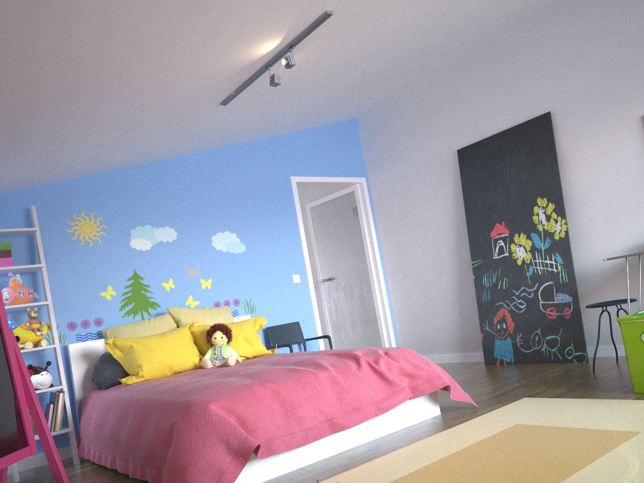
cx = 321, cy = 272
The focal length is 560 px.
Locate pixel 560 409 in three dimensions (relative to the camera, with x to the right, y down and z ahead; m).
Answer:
(1.26, 0.73, 2.94)

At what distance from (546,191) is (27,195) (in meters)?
4.04

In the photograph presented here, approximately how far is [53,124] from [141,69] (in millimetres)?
688

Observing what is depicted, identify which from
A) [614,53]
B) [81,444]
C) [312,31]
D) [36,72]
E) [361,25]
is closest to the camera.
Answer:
[36,72]

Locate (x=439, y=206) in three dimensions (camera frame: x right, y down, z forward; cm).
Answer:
(117, -65, 553)

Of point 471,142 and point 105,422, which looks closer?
point 105,422

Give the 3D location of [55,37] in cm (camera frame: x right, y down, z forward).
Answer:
(-102, -90, 214)

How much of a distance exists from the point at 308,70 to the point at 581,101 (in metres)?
2.19

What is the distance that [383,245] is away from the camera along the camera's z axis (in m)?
6.21

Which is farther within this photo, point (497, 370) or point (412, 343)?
point (412, 343)

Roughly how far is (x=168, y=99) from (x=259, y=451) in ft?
6.96

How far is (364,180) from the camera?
6.26 m

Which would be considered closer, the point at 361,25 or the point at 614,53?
the point at 361,25

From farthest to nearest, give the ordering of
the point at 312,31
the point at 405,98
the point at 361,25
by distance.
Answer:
1. the point at 405,98
2. the point at 361,25
3. the point at 312,31

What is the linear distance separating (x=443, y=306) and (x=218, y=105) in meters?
3.03

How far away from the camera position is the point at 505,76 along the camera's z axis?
483 cm

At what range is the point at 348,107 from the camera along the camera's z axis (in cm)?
555

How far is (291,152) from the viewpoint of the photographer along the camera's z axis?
18.7 feet

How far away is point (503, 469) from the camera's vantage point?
7.12 ft

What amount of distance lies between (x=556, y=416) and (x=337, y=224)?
4.11m

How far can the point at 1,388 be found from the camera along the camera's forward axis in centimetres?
225

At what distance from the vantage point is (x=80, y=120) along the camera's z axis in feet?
10.3

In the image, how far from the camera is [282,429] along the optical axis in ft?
8.59
